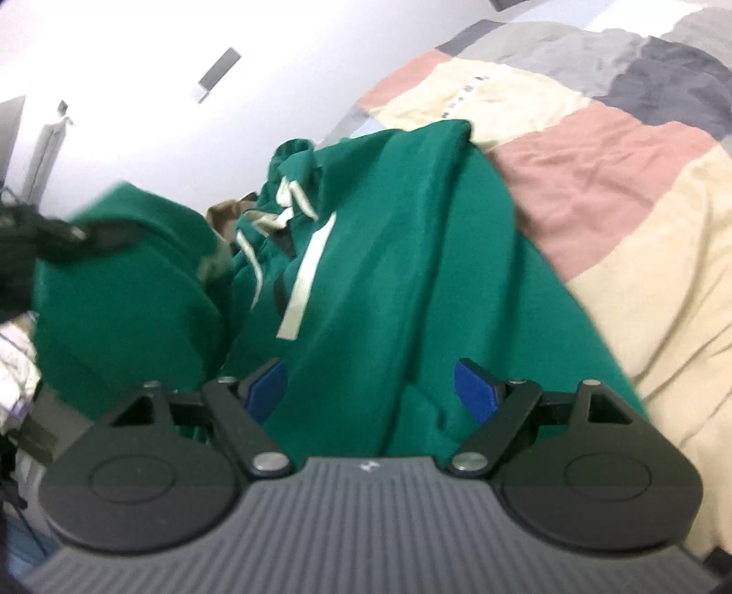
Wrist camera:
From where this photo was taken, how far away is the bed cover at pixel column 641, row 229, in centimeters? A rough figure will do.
I'd say 16 centimeters.

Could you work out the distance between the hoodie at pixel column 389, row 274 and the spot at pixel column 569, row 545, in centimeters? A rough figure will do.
Around 24 centimeters, point to point.

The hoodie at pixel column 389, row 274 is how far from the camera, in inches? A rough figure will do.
10 inches, roughly.

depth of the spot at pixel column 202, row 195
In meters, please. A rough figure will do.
It's roughly 1.76 meters from the lens.

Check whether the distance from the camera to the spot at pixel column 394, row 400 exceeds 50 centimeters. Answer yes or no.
no

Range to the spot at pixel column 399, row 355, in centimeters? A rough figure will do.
That's 22 centimeters.

